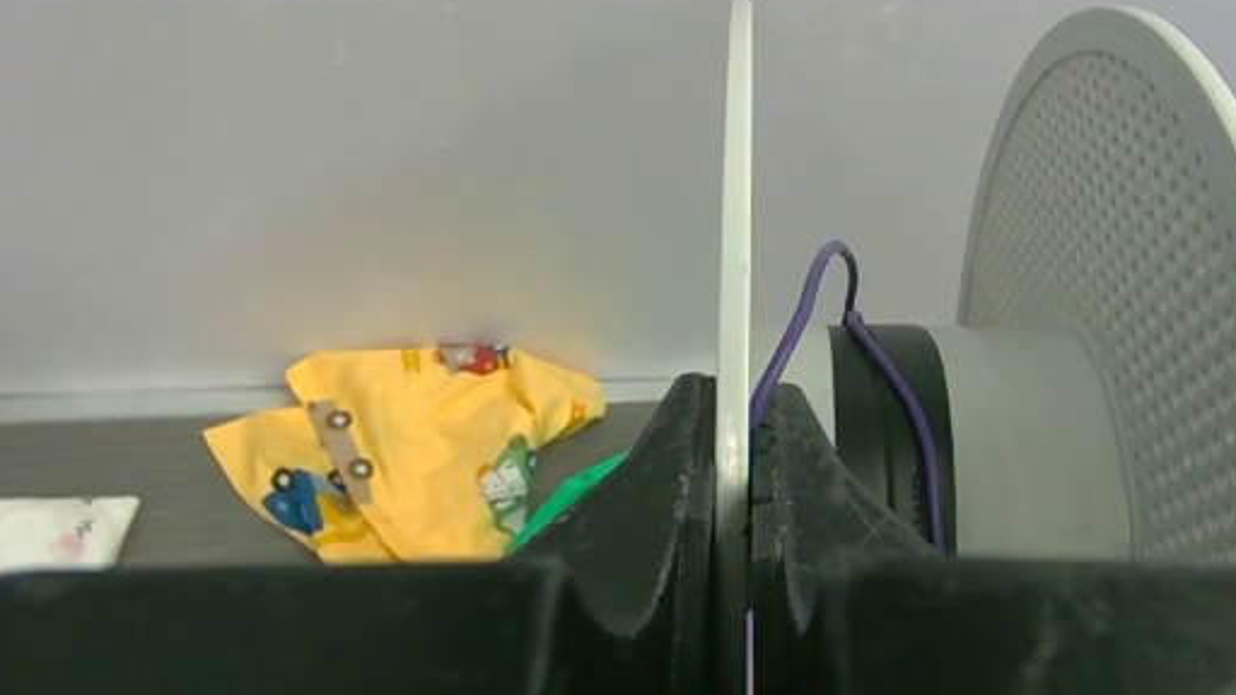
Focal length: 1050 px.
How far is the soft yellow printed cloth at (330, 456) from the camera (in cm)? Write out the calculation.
Actual size ≈ 21.8 cm
Opposite edges: (219, 460), (535, 449)
Size in the image = sqrt((535 - 219)^2 + (460 - 449)^2) = 316 px
Distance = focal length * actual size / size in the image = 1050 * 21.8 / 316 = 72.4 cm
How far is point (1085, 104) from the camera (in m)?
0.18
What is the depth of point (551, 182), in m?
0.74
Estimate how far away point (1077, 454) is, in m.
0.17
